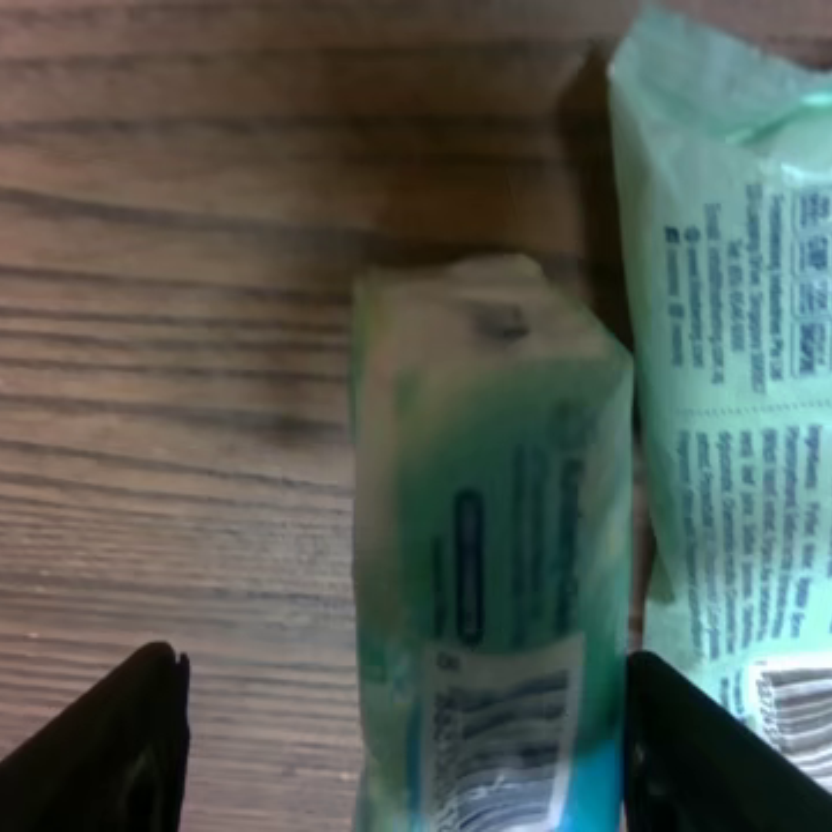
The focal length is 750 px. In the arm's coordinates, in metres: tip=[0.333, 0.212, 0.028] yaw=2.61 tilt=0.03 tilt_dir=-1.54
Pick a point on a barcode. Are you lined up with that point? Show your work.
Barcode: at (504, 706)
Going straight down, the gripper lands at: (422, 687)
Gap right in the image ~ 0.009 m
Gap up in the image ~ 0.011 m, ignoring height (the point only appears below the landing spot because of the viewpoint)
Image right, in the arm's axes = (cos(yaw), sin(yaw)) = (cos(2.61), sin(2.61)) = (-0.862, 0.507)
Image up, in the arm's axes = (-sin(yaw), cos(yaw)) = (-0.507, -0.862)
Move = gap right * image right + gap up * image up = 0.009 * (-0.862, 0.507) + 0.011 * (-0.507, -0.862) = (-0.013, -0.005) m
Target = tip + move = (0.333, 0.212) + (-0.013, -0.005) = (0.320, 0.207) m
Distance to move = sqrt((-0.013)**2 + (-0.005)**2) = 0.014 m
Lined up (within 0.02 m)? 0.014 < 0.02, so yes
